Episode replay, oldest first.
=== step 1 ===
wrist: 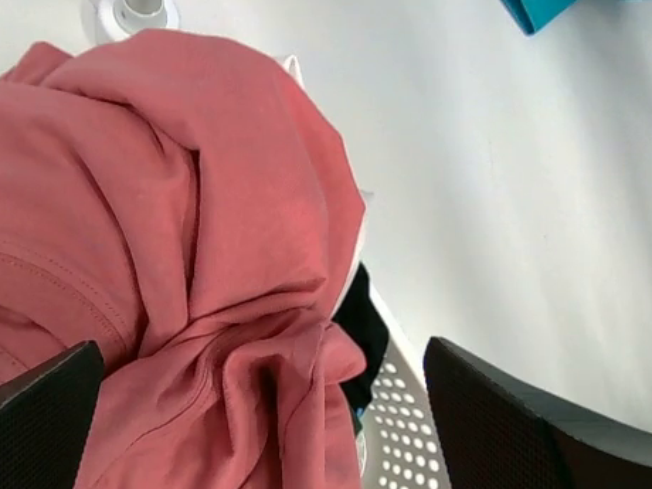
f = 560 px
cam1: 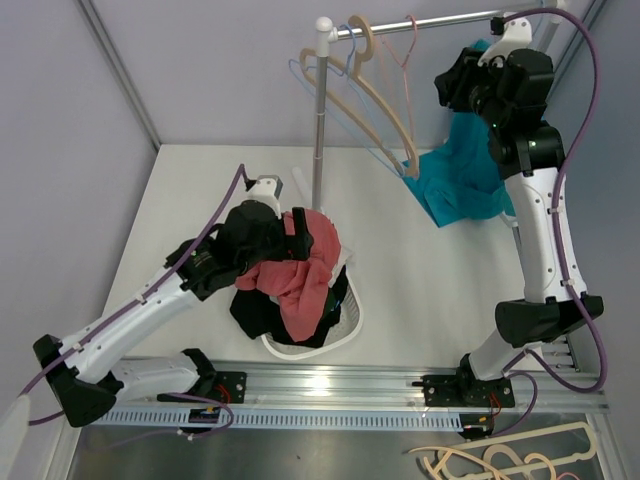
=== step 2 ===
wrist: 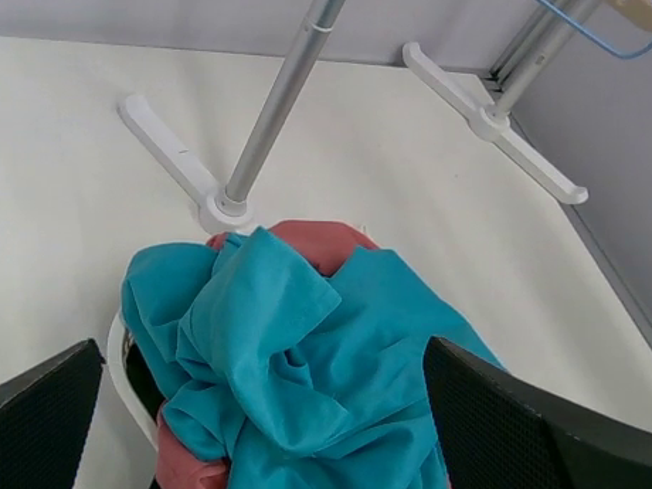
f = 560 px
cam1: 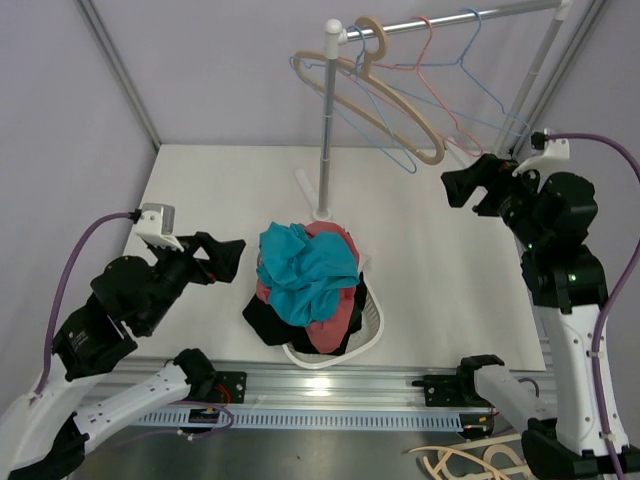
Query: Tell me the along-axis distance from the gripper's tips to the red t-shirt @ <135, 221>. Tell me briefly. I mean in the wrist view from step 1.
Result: About 0.071 m along the axis.
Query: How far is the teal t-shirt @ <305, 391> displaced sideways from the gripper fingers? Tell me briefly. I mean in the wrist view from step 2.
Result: 0.026 m to the right to line up with the teal t-shirt @ <305, 391>.
